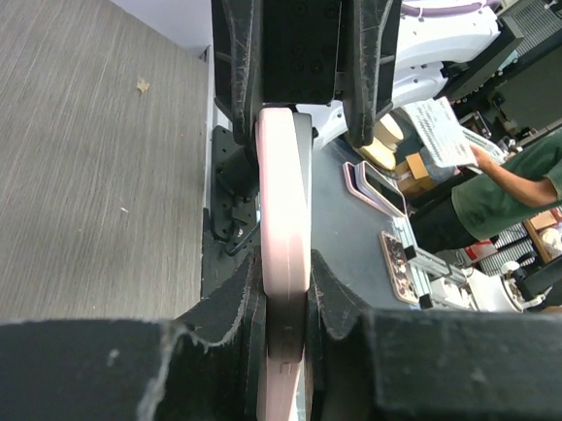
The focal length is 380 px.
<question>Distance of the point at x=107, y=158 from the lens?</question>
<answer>Looks like 428mm.</answer>
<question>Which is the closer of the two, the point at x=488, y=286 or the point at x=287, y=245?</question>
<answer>The closer one is the point at x=287, y=245.</answer>
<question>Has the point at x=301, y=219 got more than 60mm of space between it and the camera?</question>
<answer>Yes</answer>
